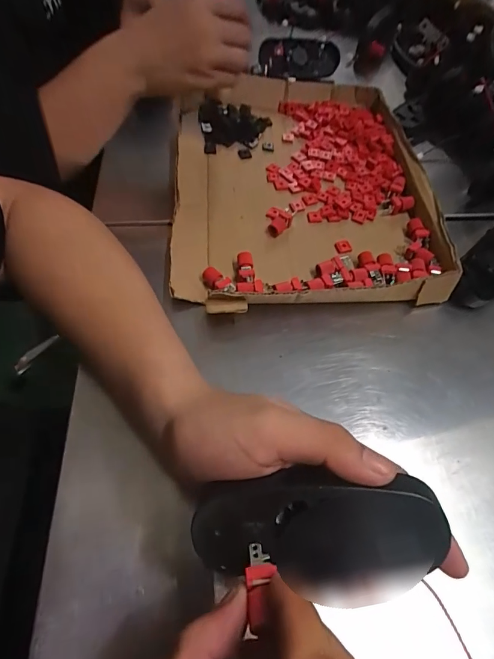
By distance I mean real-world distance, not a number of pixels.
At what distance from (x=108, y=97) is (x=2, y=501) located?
522 millimetres

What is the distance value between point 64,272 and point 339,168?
0.323m

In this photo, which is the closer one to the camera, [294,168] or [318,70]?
[294,168]

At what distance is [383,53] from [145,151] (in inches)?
16.90

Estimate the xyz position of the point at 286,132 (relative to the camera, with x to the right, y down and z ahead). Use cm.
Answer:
(5.0, -24.6, 48.1)

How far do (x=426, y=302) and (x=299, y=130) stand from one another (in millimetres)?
274

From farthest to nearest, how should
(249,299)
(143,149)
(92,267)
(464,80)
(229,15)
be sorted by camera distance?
(143,149) → (464,80) → (229,15) → (249,299) → (92,267)

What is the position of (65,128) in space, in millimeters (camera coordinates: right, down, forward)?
(-203, -225, 432)

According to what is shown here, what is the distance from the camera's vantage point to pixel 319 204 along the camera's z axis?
41.2cm

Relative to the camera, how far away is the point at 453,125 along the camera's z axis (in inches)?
19.72

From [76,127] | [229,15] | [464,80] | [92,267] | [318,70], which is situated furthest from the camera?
[318,70]

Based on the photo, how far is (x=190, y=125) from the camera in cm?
46.2

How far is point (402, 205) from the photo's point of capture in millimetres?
405

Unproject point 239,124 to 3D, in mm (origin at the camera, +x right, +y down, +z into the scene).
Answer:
(-9, -249, 467)

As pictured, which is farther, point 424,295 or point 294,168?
point 294,168

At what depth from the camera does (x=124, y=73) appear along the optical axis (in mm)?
371

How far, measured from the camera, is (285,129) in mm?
485

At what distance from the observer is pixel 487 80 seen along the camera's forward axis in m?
0.464

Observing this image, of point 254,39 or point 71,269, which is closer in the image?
point 71,269

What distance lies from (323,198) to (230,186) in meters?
0.102

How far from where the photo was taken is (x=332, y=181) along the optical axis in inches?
17.12

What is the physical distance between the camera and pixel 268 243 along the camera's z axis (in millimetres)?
379

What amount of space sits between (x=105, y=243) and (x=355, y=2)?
30.72 inches
